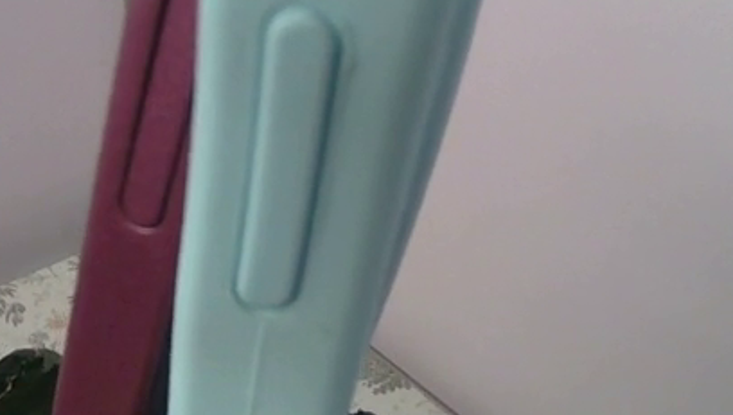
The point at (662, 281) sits 40.5 centimetres from the camera.
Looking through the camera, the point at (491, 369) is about 54.0 centimetres away.
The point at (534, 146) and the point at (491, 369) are 17.9 centimetres apart.
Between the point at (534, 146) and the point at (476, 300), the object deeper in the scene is the point at (476, 300).
